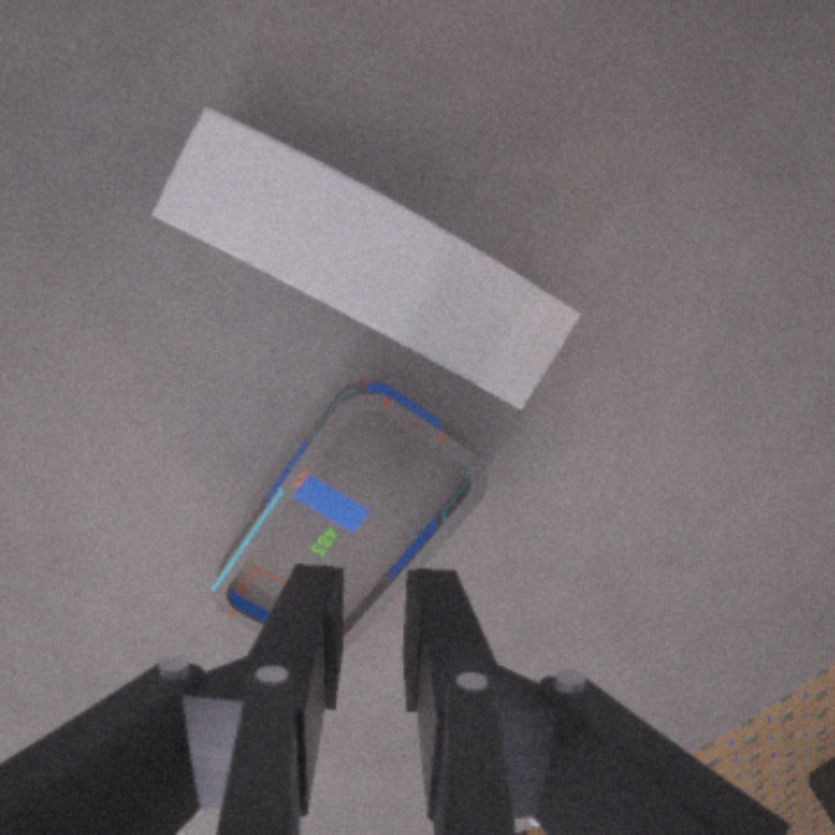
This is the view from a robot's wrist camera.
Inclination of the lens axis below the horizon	69 deg
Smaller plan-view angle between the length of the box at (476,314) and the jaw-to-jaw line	27 deg
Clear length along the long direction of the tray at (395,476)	0.081 m
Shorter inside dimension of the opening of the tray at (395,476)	0.041 m
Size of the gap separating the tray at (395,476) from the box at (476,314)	0.016 m
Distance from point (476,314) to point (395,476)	0.058 m
